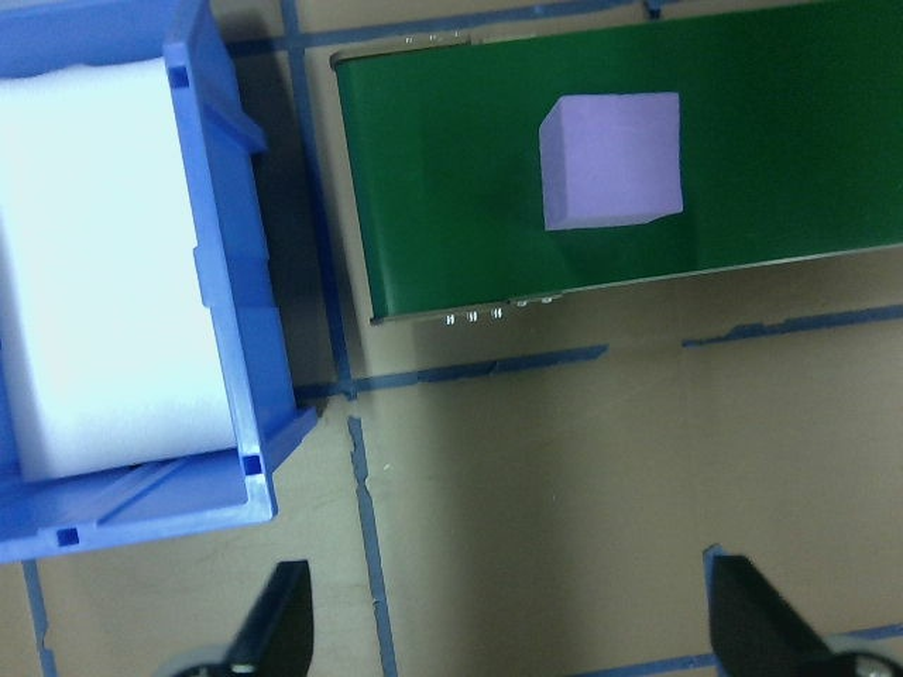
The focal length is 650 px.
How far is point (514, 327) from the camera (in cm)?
45.0
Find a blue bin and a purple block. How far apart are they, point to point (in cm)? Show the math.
Blue bin: at (220, 490), depth: about 34.5 cm
Purple block: at (610, 147), depth: about 33.1 cm
Offset across the image: about 26.9 cm
Depth offset = 34.5 - 33.1 = 1.4 cm
Straight-line distance = sqrt(offset across the image^2 + depth offset^2) = sqrt(26.9^2 + 1.4^2) = 26.9 cm
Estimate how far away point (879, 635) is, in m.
0.471
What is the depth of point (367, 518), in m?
0.458
